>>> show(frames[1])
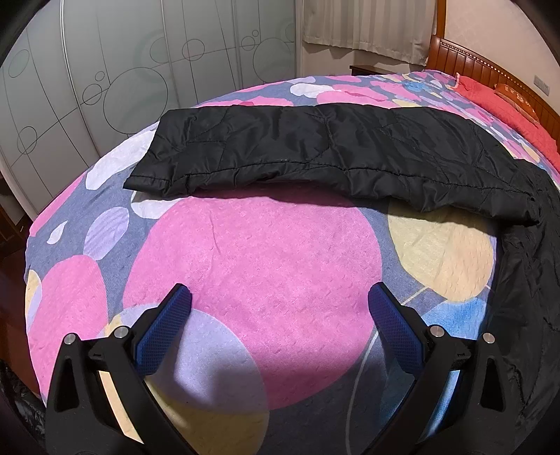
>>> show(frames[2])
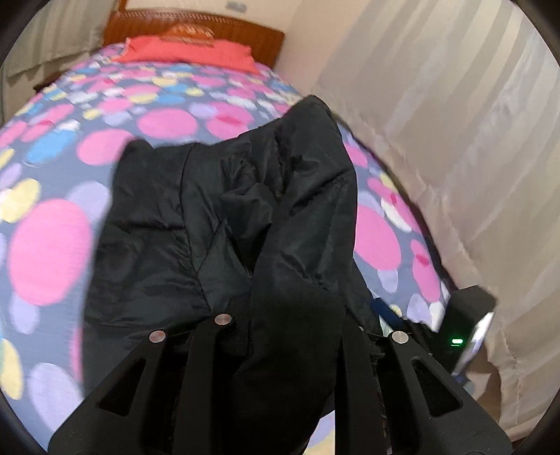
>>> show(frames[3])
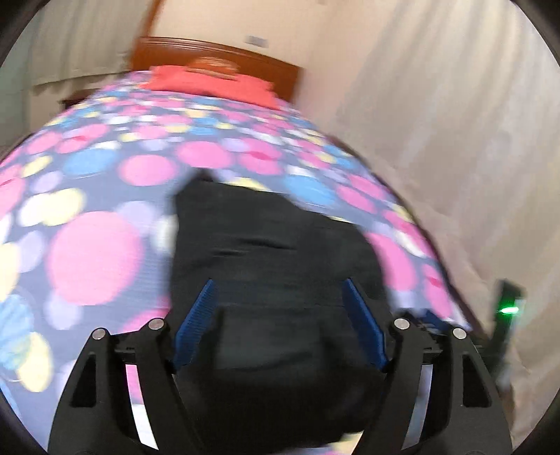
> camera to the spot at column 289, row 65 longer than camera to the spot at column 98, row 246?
Yes
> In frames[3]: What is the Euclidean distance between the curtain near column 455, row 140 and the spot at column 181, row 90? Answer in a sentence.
The actual distance between the curtain near column 455, row 140 and the spot at column 181, row 90 is close to 1399 millimeters.
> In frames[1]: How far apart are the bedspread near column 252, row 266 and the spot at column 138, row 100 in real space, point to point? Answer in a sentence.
In the real scene, the bedspread near column 252, row 266 and the spot at column 138, row 100 are separated by 1598 millimeters, point to point.
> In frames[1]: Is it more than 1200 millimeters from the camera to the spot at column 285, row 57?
Yes
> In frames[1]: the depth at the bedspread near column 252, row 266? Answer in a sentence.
The depth of the bedspread near column 252, row 266 is 105 millimeters.
